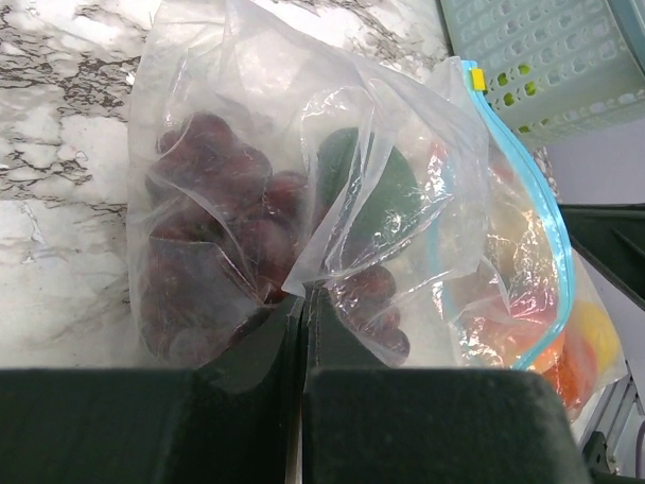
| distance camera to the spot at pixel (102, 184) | 7.3 inches. |
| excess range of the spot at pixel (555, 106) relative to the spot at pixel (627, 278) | 5.6 inches. |
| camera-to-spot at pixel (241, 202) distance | 6.4 inches. |
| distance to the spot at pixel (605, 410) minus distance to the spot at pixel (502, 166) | 13.5 inches. |
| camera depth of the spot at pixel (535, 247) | 8.3 inches. |
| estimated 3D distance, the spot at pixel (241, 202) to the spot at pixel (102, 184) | 2.8 inches. |
